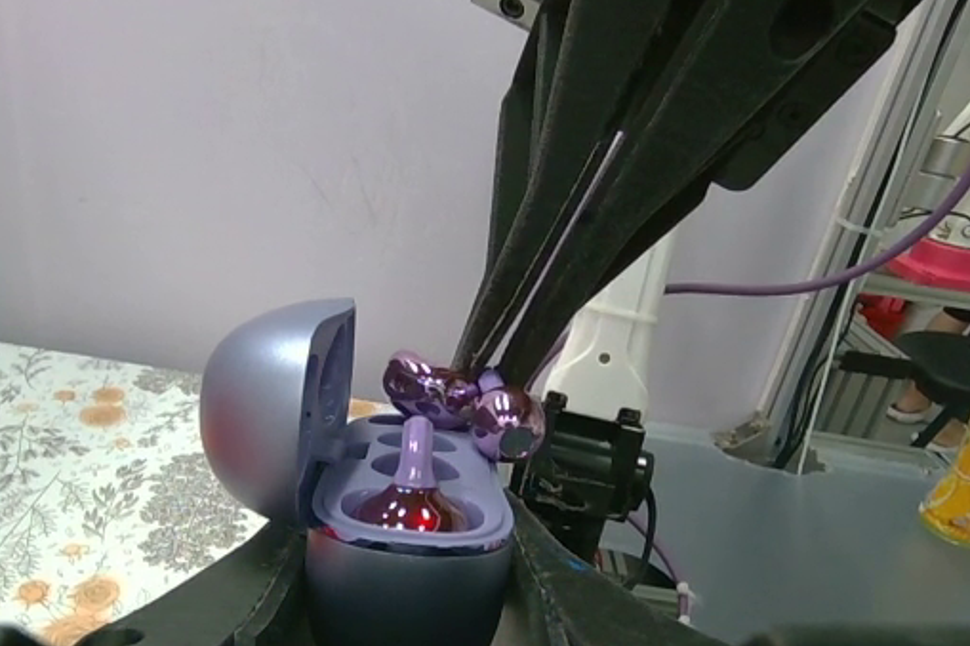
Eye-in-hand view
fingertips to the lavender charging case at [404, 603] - 61 mm
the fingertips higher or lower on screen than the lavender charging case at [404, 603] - higher
